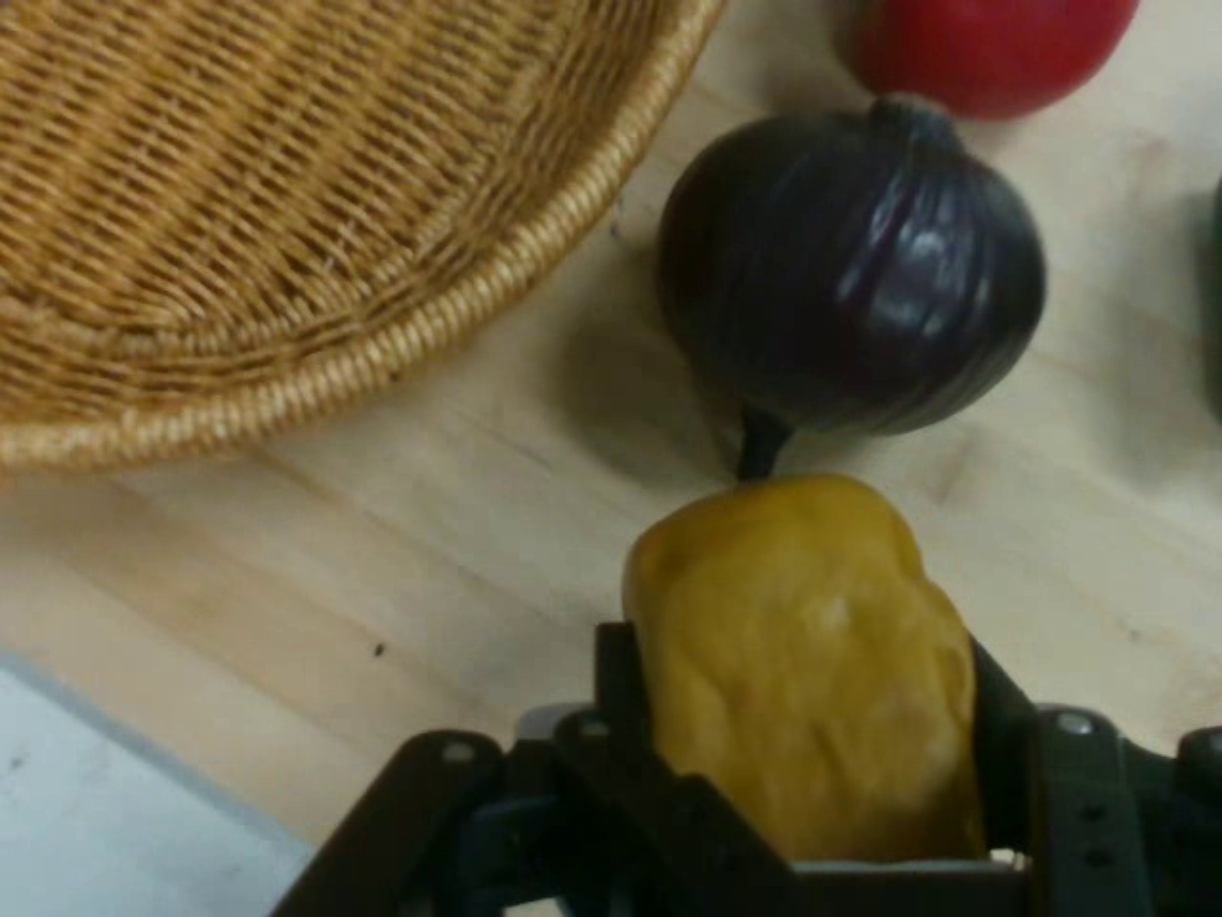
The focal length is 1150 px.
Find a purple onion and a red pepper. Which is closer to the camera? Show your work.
Purple onion: pixel (854, 270), depth ~ 22.1 cm
Red pepper: pixel (984, 50), depth ~ 27.1 cm
Depths: 22.1 < 27.1
Closer to the camera: purple onion
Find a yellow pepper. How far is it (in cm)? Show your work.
Pixel: (814, 660)
Opposite edges: (645, 682), (973, 660)
Size in pixels = sqrt((973 - 645)**2 + (682 - 660)**2) = 329 px
Actual size ~ 4.4 cm
Depth = focal length * actual size / size in pixels = 1150 * 4.4 / 329 = 15.4 cm
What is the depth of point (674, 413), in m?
0.290
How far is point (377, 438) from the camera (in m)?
0.289
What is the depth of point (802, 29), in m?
0.315
